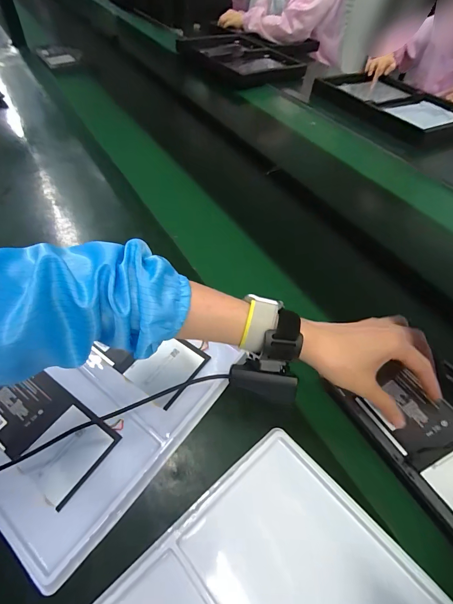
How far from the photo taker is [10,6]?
1.147 m

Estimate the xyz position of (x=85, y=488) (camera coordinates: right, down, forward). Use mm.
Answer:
(-152, 201, 321)

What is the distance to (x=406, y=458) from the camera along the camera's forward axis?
35.0cm

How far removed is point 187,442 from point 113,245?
308 millimetres

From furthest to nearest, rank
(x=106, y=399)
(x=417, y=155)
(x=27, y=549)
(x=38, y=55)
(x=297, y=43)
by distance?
(x=297, y=43)
(x=38, y=55)
(x=417, y=155)
(x=106, y=399)
(x=27, y=549)

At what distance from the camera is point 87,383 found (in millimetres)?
394

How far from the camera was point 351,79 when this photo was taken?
116.3 centimetres

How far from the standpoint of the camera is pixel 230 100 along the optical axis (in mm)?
1184

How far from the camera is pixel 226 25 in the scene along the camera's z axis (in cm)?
150.0

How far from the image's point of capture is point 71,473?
327mm

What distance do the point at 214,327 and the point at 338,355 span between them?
0.119 metres

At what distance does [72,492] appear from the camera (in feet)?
1.038

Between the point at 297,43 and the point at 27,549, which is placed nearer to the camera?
the point at 27,549

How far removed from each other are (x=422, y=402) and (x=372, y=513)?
0.131m

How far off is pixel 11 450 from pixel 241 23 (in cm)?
182.8

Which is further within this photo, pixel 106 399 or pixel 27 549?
pixel 106 399

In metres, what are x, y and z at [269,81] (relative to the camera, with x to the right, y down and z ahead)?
(0.145, -0.780, 1.172)

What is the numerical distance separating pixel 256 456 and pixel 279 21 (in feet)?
5.919

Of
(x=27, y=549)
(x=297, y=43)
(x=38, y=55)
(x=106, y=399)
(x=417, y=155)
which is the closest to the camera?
(x=27, y=549)

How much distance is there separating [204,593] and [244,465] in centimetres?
11.9

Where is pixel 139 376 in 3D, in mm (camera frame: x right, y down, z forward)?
(-116, 99, 401)

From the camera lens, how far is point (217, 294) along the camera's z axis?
0.998 feet

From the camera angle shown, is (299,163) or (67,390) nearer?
(67,390)
